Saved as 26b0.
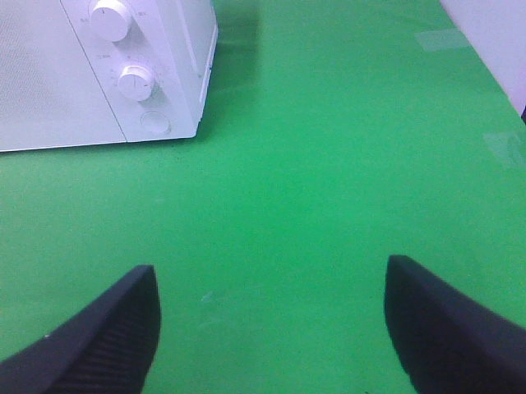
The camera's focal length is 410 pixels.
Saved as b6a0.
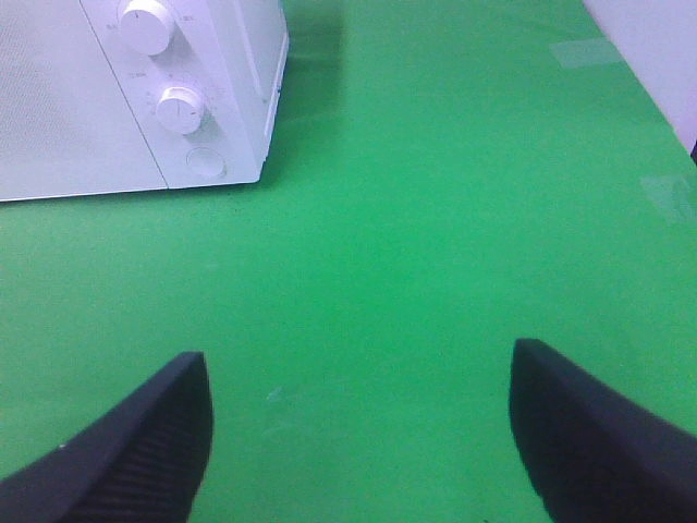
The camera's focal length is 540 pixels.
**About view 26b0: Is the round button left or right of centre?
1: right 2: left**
2: left

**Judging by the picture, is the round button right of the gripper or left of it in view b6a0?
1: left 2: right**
1: left

